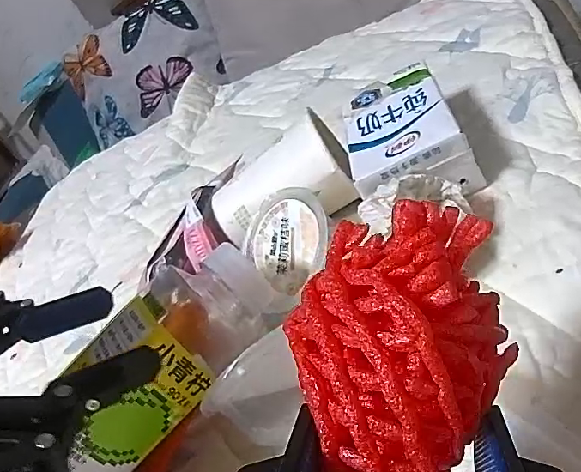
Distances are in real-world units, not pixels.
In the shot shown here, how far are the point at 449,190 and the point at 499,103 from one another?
0.119 metres

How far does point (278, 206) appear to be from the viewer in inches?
12.08

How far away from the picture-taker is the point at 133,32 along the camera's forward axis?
1.286m

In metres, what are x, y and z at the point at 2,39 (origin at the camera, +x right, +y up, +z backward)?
(-1.111, 0.739, -1.681)

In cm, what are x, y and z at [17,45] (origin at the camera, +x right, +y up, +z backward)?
(-103.7, 70.6, -168.8)

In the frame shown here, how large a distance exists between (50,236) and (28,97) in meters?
1.337

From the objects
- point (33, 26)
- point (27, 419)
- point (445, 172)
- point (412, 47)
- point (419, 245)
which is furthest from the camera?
point (33, 26)

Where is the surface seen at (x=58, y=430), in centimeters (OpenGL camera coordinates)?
(-9.2, -7.0, -17.9)

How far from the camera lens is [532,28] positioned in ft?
1.239

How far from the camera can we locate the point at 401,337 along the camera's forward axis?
0.350ft

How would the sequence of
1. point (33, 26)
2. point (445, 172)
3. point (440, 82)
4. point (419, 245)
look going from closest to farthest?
1. point (419, 245)
2. point (445, 172)
3. point (440, 82)
4. point (33, 26)

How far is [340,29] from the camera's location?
1095mm

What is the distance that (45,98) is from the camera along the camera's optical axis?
1699mm

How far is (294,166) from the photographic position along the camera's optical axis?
30.5cm

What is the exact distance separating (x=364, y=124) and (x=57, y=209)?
585 mm

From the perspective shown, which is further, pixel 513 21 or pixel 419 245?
pixel 513 21

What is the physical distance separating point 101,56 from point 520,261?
137.7cm

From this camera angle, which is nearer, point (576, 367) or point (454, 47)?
point (576, 367)

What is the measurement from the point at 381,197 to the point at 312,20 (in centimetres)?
98.7

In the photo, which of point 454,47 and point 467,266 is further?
point 454,47

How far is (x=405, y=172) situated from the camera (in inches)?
10.55

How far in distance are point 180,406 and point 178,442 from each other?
0.045 meters

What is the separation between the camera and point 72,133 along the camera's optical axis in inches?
67.70
